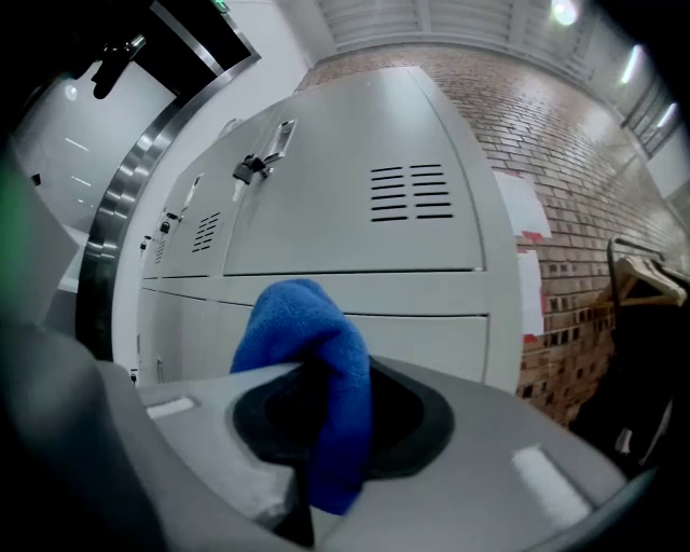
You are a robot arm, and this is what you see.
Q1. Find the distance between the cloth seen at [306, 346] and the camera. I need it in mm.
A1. 82

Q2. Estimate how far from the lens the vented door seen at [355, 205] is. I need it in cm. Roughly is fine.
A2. 14

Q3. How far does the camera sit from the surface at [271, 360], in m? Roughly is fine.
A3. 0.08

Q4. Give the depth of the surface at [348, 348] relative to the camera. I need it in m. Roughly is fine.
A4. 0.09

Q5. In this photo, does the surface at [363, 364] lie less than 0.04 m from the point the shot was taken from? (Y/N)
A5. N

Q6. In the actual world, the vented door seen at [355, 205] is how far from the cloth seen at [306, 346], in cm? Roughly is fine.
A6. 12

